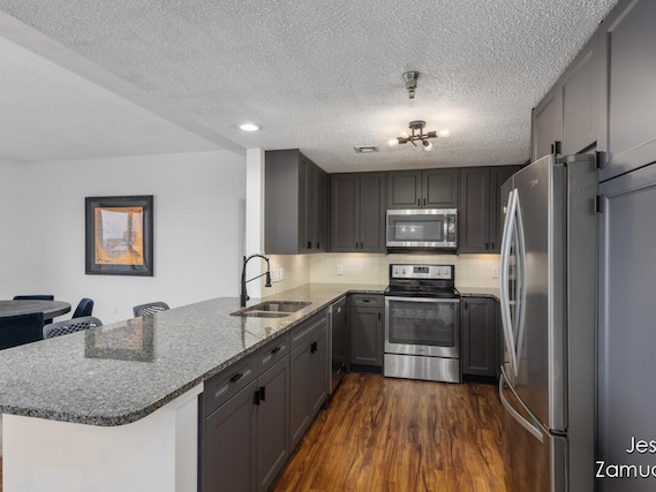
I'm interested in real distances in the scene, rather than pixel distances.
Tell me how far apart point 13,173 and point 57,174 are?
62 cm

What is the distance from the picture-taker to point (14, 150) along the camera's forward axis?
15.2ft

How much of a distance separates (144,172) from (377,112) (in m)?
3.74

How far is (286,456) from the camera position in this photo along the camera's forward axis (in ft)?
7.24

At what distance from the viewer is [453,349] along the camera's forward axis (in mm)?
3736

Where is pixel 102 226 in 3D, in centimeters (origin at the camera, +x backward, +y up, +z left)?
(-502, 27, 307)

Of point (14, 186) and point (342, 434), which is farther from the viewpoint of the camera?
point (14, 186)

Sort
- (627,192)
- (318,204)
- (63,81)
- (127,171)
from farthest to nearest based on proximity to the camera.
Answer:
1. (127,171)
2. (318,204)
3. (63,81)
4. (627,192)

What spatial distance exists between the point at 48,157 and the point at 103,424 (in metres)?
5.37

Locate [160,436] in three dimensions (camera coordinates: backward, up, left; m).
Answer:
(-1.22, -0.63, 0.55)

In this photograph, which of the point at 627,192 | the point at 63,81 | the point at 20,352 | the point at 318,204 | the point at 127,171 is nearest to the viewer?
the point at 627,192

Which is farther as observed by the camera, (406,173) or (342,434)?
(406,173)

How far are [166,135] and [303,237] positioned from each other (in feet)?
6.33

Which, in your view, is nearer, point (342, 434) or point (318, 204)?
point (342, 434)

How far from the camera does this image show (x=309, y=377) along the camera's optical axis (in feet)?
8.69

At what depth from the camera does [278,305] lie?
317 cm

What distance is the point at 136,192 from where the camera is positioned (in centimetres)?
493

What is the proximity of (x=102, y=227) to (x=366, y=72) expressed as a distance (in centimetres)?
460

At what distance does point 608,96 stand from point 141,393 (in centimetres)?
193

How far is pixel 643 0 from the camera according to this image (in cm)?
114

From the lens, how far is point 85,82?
2.67m

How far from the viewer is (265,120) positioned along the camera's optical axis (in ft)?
8.40

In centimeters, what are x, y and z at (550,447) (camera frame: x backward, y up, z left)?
(-146, -80, -88)
